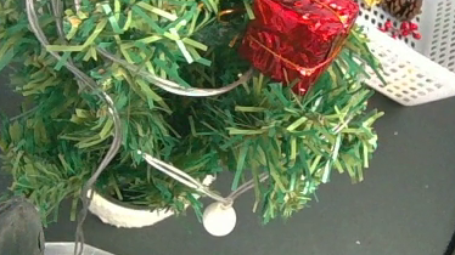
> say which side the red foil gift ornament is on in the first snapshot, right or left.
right
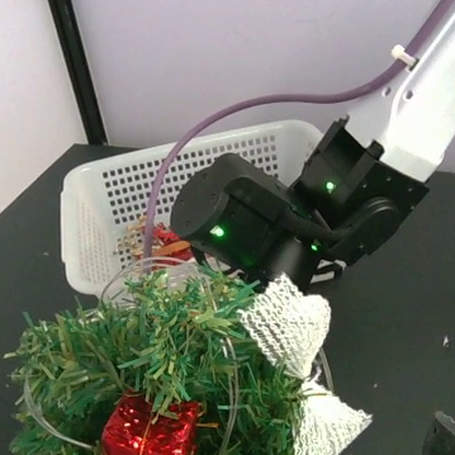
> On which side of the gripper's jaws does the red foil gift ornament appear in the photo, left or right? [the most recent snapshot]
left
